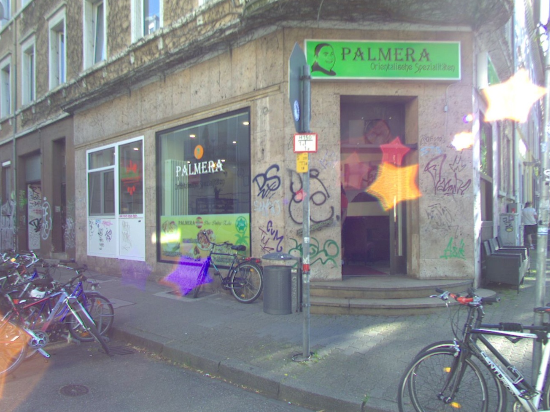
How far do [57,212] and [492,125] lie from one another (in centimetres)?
1217

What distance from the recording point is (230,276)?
7.24 m

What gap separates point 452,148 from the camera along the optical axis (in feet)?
23.0

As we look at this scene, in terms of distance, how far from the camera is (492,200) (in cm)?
906

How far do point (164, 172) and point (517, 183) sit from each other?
37.5ft

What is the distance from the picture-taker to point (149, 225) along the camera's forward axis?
904cm

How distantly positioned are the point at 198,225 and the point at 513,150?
1127 cm

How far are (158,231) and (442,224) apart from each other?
18.0 feet

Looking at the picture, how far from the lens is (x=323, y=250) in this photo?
6628mm

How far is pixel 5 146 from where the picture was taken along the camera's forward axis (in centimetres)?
1569

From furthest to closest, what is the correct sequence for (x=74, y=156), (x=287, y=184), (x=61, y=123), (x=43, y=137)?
(x=43, y=137), (x=61, y=123), (x=74, y=156), (x=287, y=184)

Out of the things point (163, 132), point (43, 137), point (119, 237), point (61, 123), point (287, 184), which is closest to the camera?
point (287, 184)

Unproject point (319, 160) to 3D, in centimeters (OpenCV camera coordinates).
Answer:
(68, -69, 669)

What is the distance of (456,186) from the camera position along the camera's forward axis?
700 cm

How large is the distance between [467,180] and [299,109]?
3964mm

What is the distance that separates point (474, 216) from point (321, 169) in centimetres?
257

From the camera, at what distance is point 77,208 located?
37.3ft

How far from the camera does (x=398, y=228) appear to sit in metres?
8.94

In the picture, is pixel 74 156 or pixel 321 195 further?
pixel 74 156

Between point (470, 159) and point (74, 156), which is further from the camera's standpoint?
point (74, 156)

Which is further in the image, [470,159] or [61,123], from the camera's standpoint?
[61,123]

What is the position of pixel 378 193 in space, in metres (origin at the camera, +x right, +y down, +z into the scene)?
(2.57, -0.29, 10.75)

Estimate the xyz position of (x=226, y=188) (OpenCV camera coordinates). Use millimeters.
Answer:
(-1665, -558, 14293)
